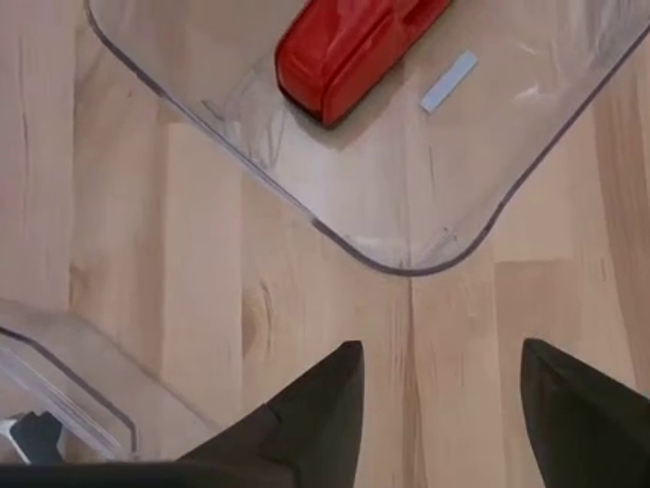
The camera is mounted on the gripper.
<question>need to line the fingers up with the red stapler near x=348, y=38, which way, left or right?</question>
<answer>left</answer>
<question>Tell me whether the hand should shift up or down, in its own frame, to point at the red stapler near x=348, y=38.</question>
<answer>up</answer>
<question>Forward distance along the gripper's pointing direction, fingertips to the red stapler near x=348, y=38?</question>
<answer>0.159 metres</answer>
